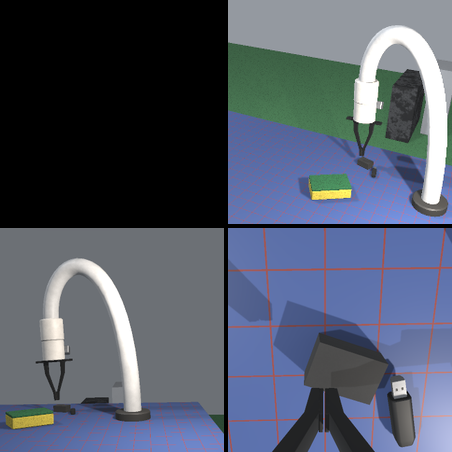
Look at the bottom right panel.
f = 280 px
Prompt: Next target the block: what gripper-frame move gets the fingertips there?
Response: 1.2 cm right; 0.8 cm up; 1.6 cm forward

